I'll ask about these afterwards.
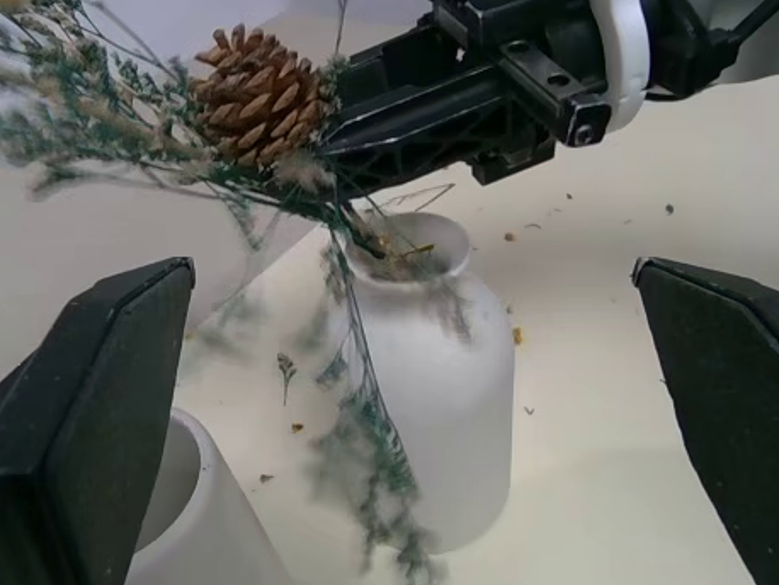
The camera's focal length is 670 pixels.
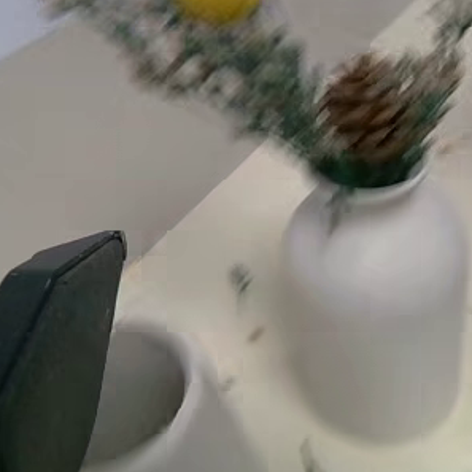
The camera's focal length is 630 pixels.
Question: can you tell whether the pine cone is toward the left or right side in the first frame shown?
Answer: left

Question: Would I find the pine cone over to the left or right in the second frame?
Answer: right

